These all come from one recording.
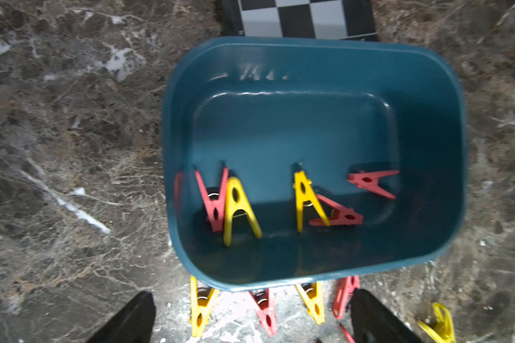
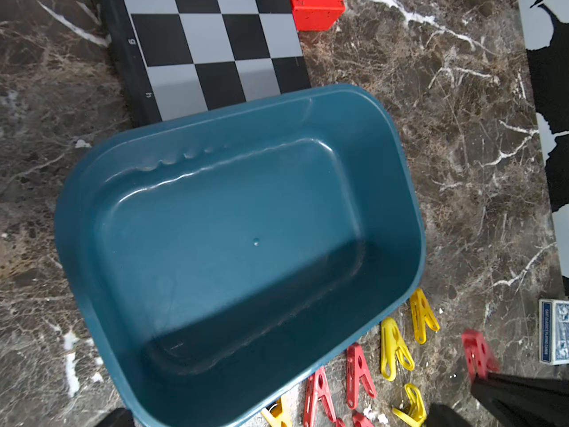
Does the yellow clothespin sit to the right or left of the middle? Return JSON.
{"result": "right"}
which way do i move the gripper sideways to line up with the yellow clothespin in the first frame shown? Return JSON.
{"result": "right"}
